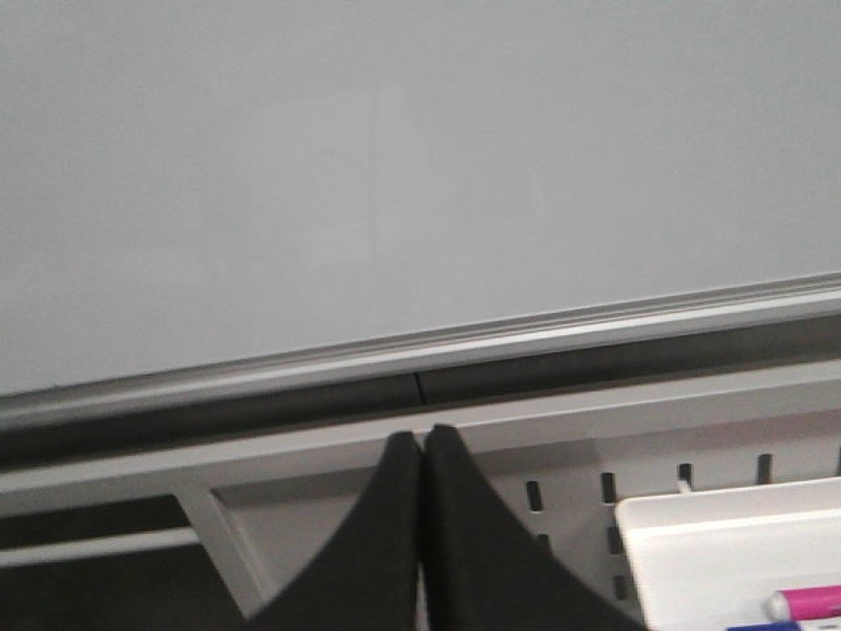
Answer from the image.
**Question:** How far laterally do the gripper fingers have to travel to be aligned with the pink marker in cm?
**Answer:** 18 cm right

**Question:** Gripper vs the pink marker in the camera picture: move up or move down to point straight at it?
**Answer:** down

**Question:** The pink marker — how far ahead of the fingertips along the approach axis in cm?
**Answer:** 12 cm

